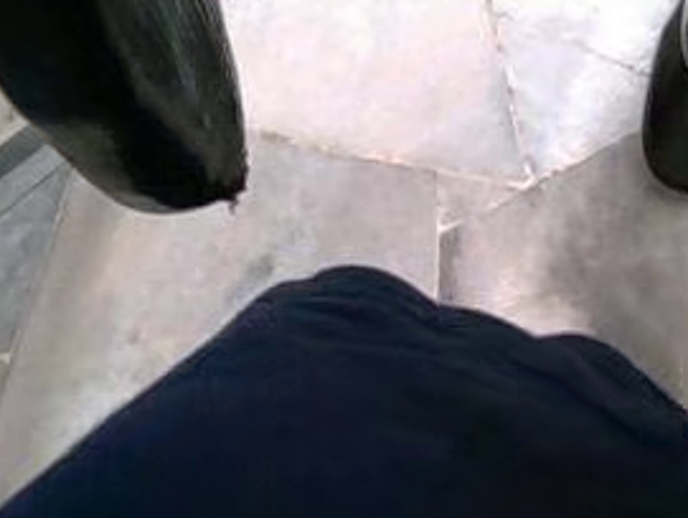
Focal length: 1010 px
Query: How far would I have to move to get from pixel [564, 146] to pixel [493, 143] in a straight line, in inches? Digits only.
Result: 1.7
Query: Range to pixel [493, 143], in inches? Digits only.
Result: 23.4
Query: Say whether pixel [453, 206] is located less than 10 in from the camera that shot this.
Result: No.
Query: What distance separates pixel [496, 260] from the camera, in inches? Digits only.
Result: 23.3
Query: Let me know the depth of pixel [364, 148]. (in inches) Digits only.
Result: 24.1
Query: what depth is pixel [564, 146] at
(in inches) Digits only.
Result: 23.0
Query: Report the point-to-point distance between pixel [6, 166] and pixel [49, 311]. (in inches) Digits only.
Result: 4.2
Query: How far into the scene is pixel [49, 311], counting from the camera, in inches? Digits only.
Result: 25.8
